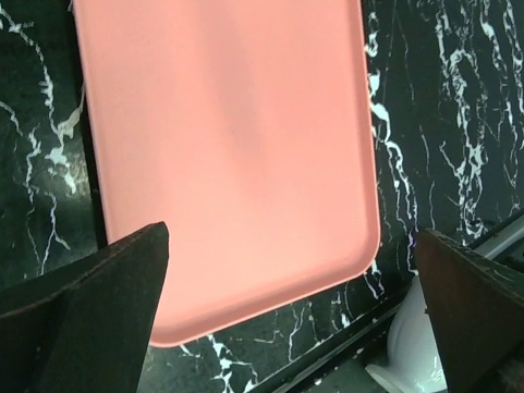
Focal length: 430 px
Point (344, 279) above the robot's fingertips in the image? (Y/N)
N.
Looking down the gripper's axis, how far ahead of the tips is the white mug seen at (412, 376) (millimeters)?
It's 23 millimeters.
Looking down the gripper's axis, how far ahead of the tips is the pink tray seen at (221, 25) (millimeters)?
It's 187 millimeters.
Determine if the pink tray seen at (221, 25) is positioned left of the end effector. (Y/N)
Y
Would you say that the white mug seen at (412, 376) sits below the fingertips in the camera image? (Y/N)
Y.
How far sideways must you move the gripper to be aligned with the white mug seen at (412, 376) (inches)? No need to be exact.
Approximately 4 inches to the right.
